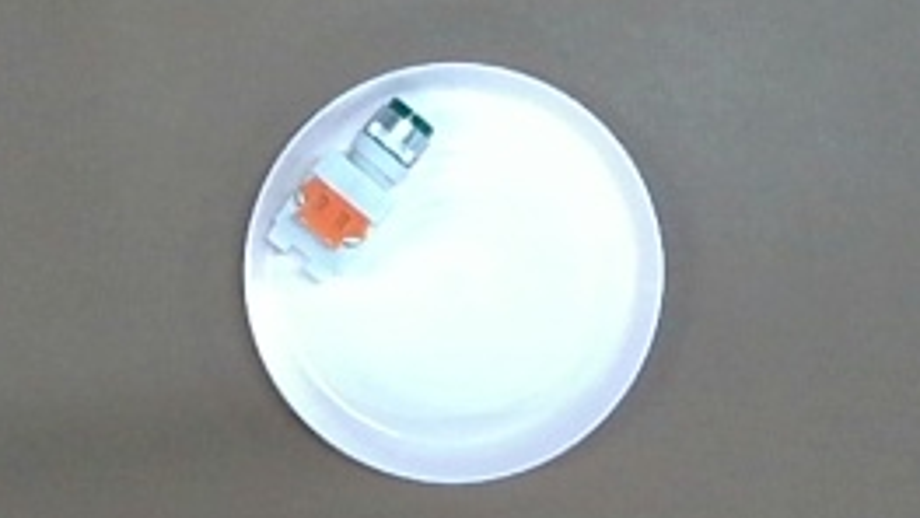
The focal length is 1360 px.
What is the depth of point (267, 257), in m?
0.602
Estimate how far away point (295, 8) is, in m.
0.602
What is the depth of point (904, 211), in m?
0.607
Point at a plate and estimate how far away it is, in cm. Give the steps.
Pixel: (480, 337)
Opposite edges: (454, 64), (454, 481)
Size in pixels = 481 - 64 = 417 px
True size ~ 18.4 cm
Distance = focal length * true size / size in pixels = 1360 * 18.4 / 417 = 60.0 cm
